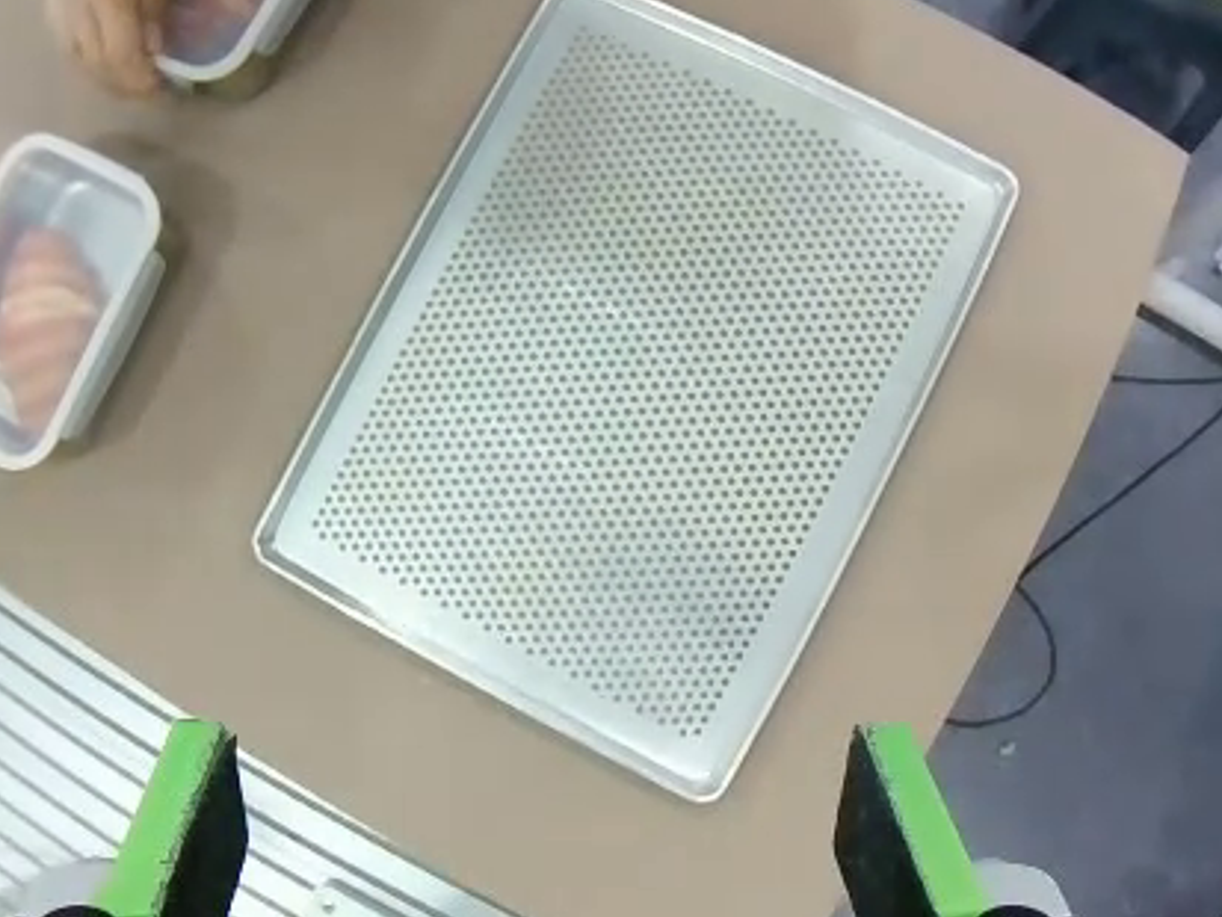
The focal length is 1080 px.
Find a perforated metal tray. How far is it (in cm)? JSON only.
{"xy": [613, 421], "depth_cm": 60.9}
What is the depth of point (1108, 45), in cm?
124.9
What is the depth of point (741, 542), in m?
0.59
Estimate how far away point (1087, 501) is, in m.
1.42
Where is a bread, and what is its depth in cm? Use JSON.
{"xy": [48, 312], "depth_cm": 61.6}
